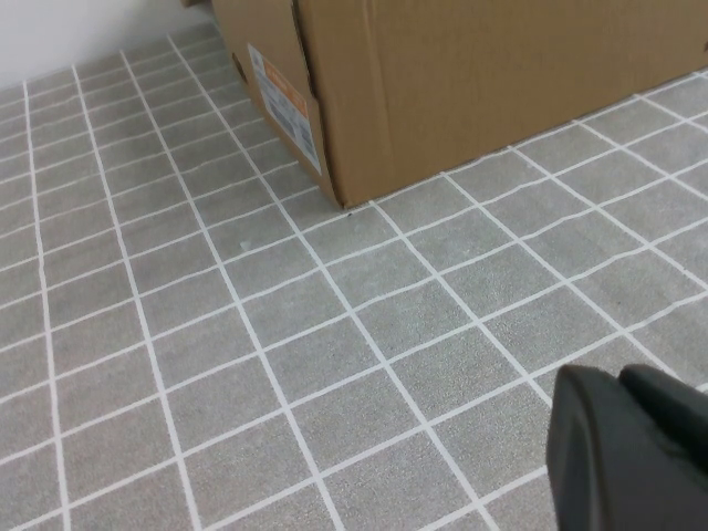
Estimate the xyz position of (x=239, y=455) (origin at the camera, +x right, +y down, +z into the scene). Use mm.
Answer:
(-46, 73, 281)

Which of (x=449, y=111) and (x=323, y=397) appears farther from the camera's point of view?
(x=449, y=111)

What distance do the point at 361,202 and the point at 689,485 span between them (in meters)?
0.336

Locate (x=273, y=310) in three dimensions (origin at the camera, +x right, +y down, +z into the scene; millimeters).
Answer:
(-39, 15, 345)

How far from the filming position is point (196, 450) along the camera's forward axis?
286 millimetres

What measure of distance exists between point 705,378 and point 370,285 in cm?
15.6

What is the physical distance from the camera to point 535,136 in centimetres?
42.4

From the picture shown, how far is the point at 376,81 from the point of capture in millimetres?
357

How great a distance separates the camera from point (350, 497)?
25.7 centimetres

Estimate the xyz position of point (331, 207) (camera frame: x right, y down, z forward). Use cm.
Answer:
(-1.1, -4.4, 40.7)

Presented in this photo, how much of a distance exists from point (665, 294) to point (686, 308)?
1.1 cm

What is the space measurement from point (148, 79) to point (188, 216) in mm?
247

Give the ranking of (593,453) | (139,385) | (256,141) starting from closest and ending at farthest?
(593,453) → (139,385) → (256,141)

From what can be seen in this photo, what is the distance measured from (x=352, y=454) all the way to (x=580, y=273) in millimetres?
144

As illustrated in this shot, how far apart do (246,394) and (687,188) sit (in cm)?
25.4

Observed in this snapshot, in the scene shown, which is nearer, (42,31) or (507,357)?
(507,357)

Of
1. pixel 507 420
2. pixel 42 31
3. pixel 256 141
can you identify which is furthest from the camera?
pixel 42 31

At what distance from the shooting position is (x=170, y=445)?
0.956 feet

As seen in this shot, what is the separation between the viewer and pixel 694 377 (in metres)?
0.271

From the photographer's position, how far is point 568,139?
1.364 ft

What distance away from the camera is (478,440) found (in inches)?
10.48

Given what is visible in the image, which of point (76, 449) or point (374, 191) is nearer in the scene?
point (76, 449)

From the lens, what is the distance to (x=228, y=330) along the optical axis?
0.340 metres
